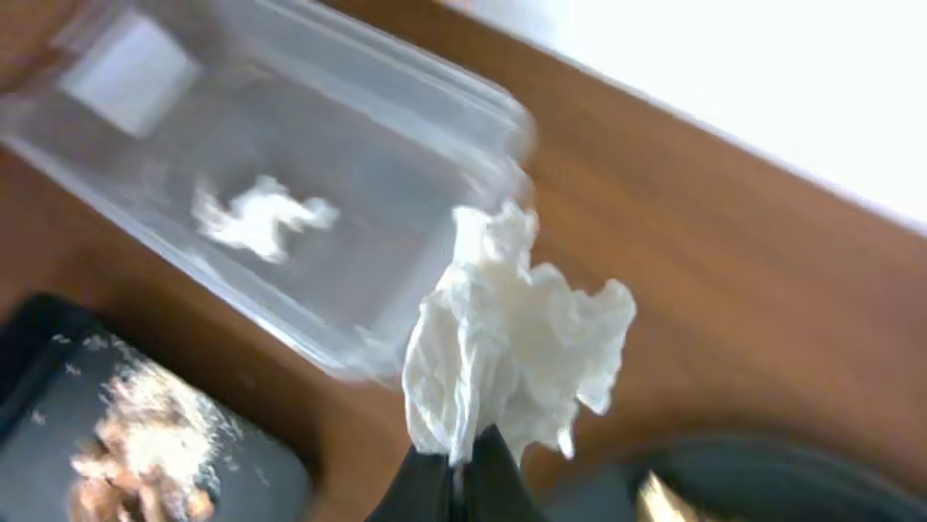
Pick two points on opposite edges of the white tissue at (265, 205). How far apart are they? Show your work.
Real size ≈ 6.1 cm
Edges: (248, 248), (276, 181)
Size in the image = √((276 − 248)² + (248 − 181)²) = 73 px
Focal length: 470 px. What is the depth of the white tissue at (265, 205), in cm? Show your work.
Distance = focal length × real size ÷ size in the image = 470 × 6.1 ÷ 73 = 39.3 cm
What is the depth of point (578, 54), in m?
0.408
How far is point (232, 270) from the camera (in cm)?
37.1
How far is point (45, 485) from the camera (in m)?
0.334
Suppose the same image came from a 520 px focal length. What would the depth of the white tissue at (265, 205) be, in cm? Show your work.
Distance = focal length × real size ÷ size in the image = 520 × 6.1 ÷ 73 = 43.5 cm
